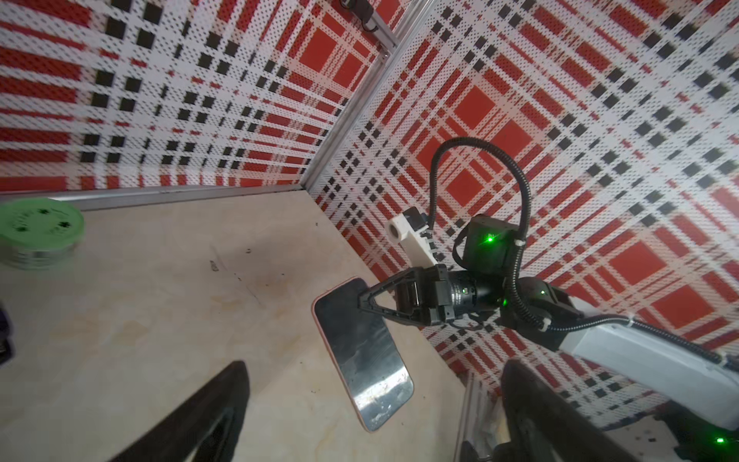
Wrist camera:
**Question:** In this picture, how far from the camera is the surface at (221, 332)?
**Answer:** About 397 millimetres.

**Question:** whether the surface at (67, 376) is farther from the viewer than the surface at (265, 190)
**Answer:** Nope.

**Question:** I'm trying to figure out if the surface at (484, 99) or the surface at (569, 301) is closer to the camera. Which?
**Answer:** The surface at (569, 301).

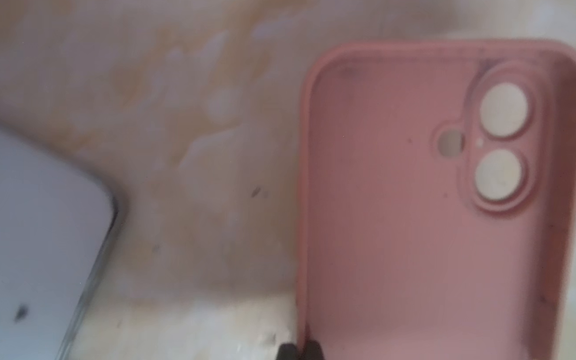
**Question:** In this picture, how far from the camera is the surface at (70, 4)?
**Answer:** About 99 millimetres.

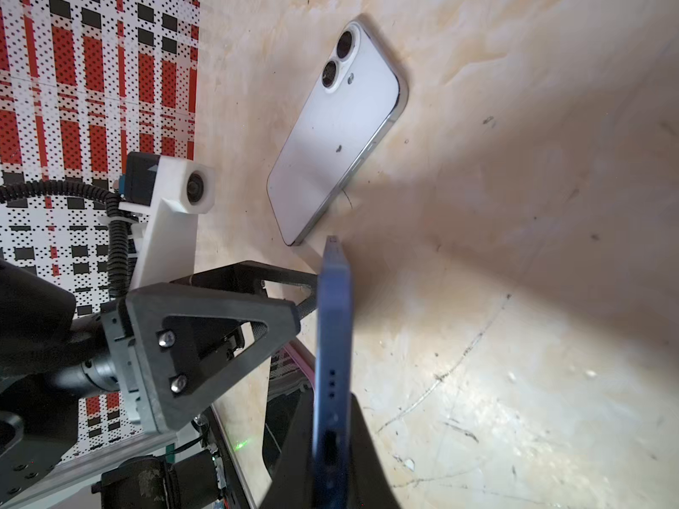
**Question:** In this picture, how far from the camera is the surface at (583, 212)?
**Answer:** About 105 millimetres.

